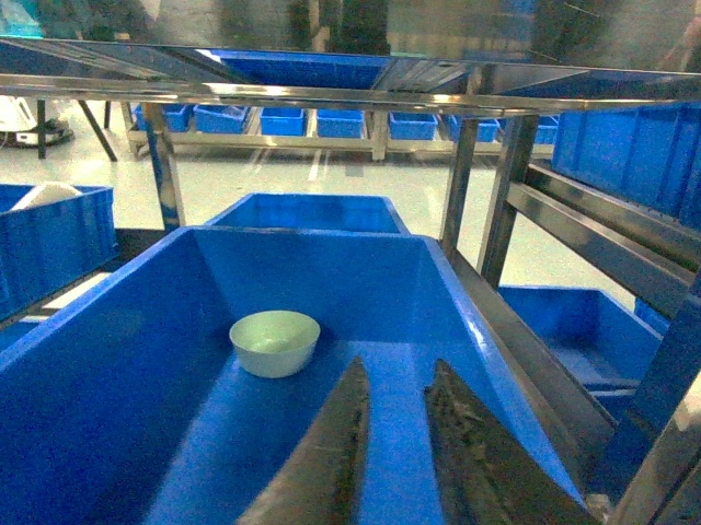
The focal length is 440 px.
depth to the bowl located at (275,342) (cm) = 63.1
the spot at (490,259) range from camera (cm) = 104.6
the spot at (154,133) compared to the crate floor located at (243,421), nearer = crate floor located at (243,421)
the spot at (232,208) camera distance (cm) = 84.7
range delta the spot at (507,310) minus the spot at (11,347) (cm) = 42.1
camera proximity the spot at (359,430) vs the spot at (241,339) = spot at (359,430)
